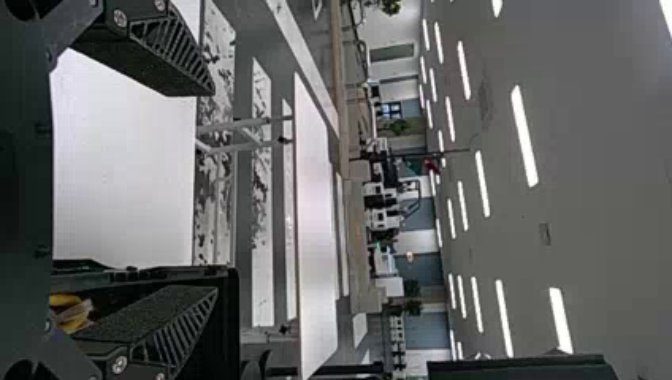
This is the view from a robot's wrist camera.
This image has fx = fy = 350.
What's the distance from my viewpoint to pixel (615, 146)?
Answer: Looks like 2.51m.
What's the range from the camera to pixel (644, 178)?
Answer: Maybe 2.25m.
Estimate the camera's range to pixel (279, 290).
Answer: I'd say 2.98m.
